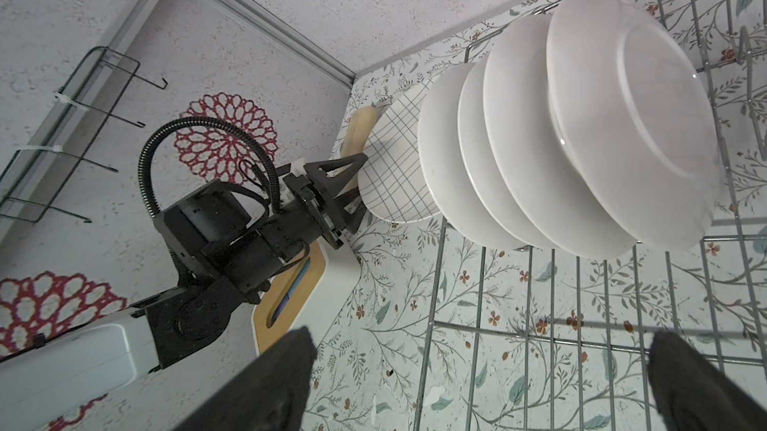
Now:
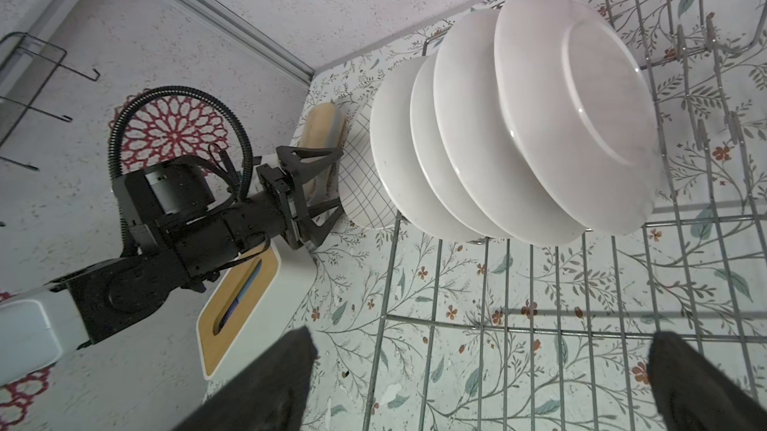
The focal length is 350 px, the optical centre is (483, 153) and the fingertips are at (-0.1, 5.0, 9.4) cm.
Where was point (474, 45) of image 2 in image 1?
[524, 52]
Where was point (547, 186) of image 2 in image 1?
[599, 197]
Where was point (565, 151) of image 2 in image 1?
[619, 162]
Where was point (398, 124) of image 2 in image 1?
[445, 131]
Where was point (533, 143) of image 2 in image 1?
[586, 153]
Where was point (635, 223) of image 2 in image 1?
[693, 237]
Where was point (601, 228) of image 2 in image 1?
[654, 241]
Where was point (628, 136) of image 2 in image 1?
[685, 145]
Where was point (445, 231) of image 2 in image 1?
[488, 238]
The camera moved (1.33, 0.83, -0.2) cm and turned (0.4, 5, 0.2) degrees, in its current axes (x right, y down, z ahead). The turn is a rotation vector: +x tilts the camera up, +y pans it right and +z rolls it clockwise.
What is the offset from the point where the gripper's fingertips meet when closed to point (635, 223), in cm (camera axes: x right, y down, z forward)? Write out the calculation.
In image 1: (693, 237)
Lens distortion: small
With the camera's turn undone = (693, 237) rotated by (-0.4, -5, -0.2) degrees = (654, 235)
Parallax in x = 654 − 635 = 19 px
Pixels from centre = 654 − 483 = 171 px
Depth = (focal length × move right − pixels from centre × move ahead) ÷ parallax = (350 × 1.33 − 171 × (-0.2)) ÷ 19 = (465.5 − (-34.2)) ÷ 19 = 499.7 ÷ 19 = 26.3 cm
Right of the camera ≈ 11.5 cm
Down from the camera ≈ 4.9 cm
Offset = (right, down, depth) − fingertips = (11.5, 4.9, 26.3) − (-0.1, 5.0, 9.4) = (11.6, -0.1, 16.9) cm
Would the fingertips close on that exact spot? no
